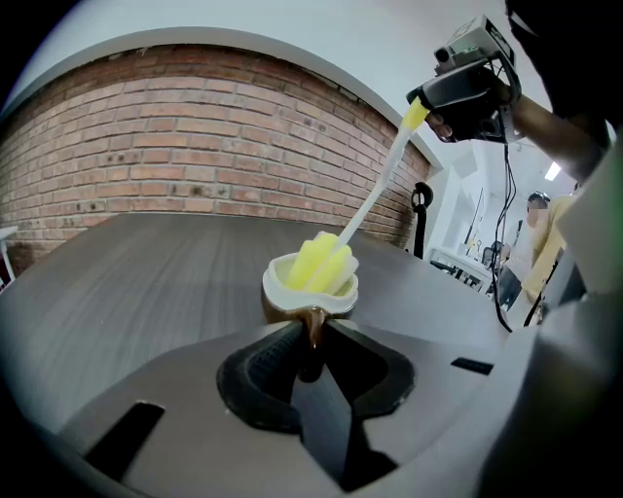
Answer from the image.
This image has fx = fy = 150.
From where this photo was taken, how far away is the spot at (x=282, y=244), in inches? 15.1 inches
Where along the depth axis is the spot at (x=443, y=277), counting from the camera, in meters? 0.413 meters
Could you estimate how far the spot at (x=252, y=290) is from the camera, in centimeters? 19.7 centimeters
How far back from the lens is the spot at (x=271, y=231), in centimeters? 47.1 centimeters
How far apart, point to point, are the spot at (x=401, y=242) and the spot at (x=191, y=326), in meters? 1.418 meters
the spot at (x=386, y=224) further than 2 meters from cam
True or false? false
